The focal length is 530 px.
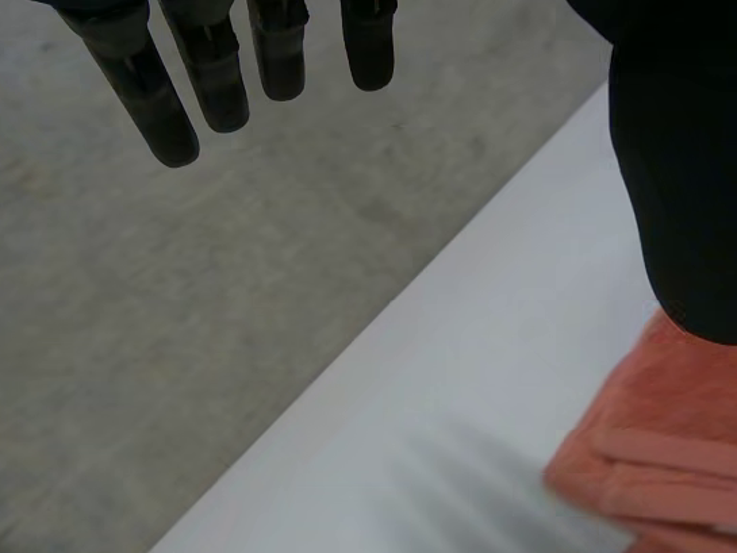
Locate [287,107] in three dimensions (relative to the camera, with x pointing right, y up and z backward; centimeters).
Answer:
(-10.2, 21.3, -67.5)

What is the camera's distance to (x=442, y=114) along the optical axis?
746 millimetres

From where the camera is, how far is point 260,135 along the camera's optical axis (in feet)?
2.19

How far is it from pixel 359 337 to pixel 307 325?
0.232 ft

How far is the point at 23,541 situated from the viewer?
0.61 m

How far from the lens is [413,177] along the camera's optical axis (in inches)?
28.99

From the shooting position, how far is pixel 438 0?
73.4cm

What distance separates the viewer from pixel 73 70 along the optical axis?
23.47 inches

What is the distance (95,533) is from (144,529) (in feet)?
0.17

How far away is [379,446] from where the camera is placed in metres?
0.46

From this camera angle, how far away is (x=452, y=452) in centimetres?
38.0

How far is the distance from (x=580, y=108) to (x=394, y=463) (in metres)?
0.65

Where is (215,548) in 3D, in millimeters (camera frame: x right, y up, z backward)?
(-151, -270, -525)

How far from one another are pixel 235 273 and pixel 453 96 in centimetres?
38.9

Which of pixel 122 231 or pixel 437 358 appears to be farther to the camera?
pixel 122 231

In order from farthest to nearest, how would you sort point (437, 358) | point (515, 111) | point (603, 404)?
point (515, 111) > point (437, 358) > point (603, 404)

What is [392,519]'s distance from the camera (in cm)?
36.8

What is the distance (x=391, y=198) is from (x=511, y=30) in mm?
315

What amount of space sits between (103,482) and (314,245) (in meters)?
0.38

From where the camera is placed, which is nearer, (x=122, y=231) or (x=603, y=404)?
(x=603, y=404)

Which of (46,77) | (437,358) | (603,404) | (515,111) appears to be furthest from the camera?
(515,111)

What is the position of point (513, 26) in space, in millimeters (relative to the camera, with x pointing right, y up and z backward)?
(213, 368, -775)

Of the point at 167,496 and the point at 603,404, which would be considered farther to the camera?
the point at 167,496
